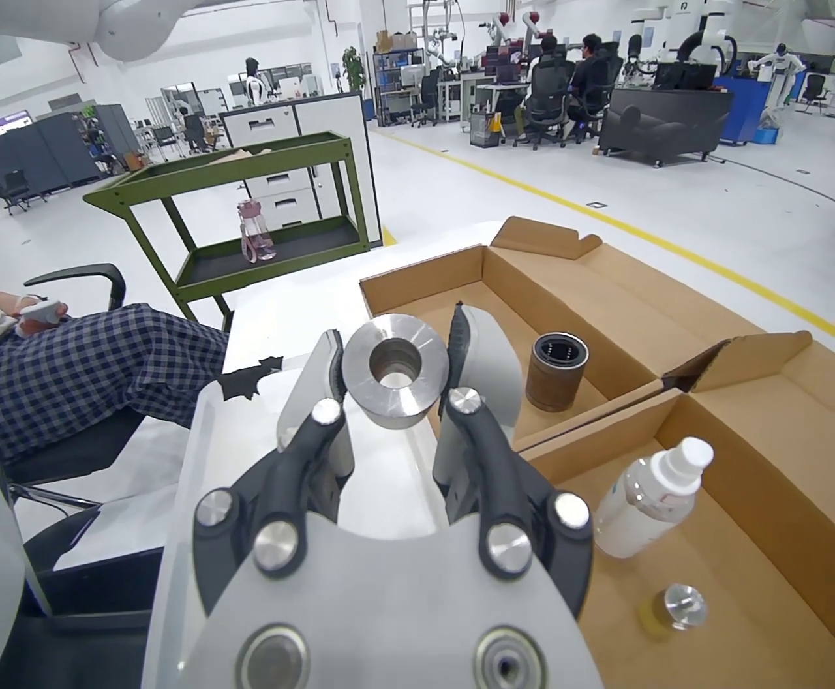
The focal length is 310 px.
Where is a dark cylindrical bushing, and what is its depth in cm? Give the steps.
Location: (558, 350)
Opposite edges: (542, 410), (566, 333)
Apparent size = sqrt((566 - 542)^2 + (410 - 333)^2) = 81 px
Actual size ≈ 8.5 cm
Depth = focal length * actual size / apparent size = 310 * 8.5 / 81 = 32.5 cm
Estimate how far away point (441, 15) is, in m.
4.690
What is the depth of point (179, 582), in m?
0.187
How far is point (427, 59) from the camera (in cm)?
477.5
